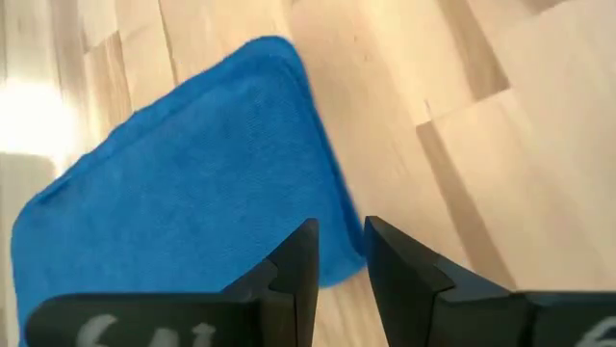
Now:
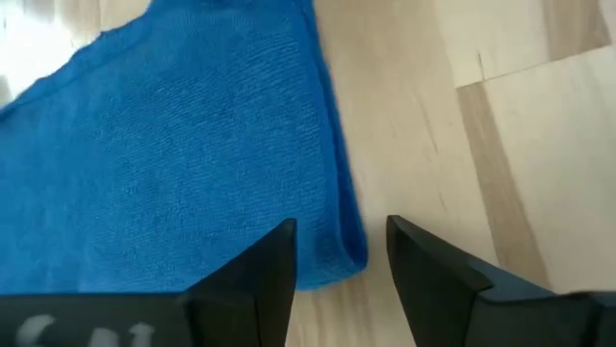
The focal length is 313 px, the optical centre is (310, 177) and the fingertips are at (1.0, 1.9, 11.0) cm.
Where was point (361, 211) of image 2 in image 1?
[360, 222]
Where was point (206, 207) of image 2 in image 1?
[242, 237]
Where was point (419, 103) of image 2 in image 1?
[390, 141]
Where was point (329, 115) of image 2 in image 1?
[326, 157]
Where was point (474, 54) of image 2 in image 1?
[423, 100]
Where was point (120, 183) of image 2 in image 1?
[167, 229]
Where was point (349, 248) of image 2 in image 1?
[356, 248]
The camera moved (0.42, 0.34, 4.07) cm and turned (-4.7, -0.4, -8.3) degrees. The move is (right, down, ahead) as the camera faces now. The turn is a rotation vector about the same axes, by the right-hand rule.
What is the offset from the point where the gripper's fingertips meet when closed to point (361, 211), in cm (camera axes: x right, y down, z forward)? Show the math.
Match in image 1: (360, 222)
Lens distortion: small
Without the rotation = (360, 222) rotated by (4.7, 0.4, 8.3) degrees = (357, 203)
Disparity in y = 203 - 211 = -8 px, too small to triangulate
Depth: about 12.2 cm
Right of the camera = (x - centre x) * depth / focal length = (361 - 310) * 12.2 / 313 = 2.0 cm
Down from the camera = (y - centre y) * depth / focal length = (211 - 177) * 12.2 / 313 = 1.3 cm
From the fingertips = (right, down, depth) - fingertips = (2.0, 1.3, 12.2) - (1.0, 1.9, 11.0) = (1.0, -0.6, 1.2) cm
Between the fingers? maybe
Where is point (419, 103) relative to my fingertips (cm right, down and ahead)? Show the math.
Match in image 1: (390, 141)
Lens distortion: small
Without the rotation = (390, 141) rotated by (4.7, 0.4, 8.3) degrees = (400, 127)
Disparity in y = 127 - 103 = 24 px
Pixels from centre = 127 - 177 = -50 px
Depth = (focal length * move down - pixels from centre * move ahead) / disparity = (313 * 0.34 - (-50) * 4.07) / 24 = (106.42 - (-203.5)) / 24 = 309.92 / 24 = 12.9 cm
Right of the camera = (x - centre x) * depth / focal length = (419 - 310) * 12.9 / 313 = 4.5 cm
Down from the camera = (y - centre y) * depth / focal length = (103 - 177) * 12.9 / 313 = -3.0 cm
From the fingertips = (right, down, depth) - fingertips = (4.5, -3.0, 12.9) - (1.0, 1.9, 11.0) = (3.5, -4.9, 1.9) cm
Between the fingers? no
